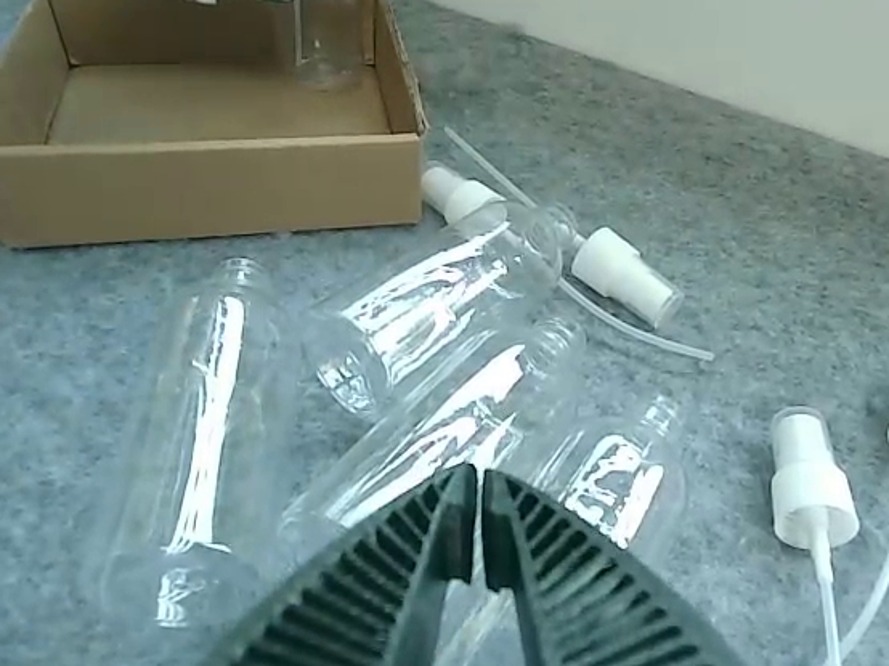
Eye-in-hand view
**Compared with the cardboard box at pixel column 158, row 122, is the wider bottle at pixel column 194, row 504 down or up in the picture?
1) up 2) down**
2

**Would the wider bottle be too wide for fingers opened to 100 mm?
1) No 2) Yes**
1

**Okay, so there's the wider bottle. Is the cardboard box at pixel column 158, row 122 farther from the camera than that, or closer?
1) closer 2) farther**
2

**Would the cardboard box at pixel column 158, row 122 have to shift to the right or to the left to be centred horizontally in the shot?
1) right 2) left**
1

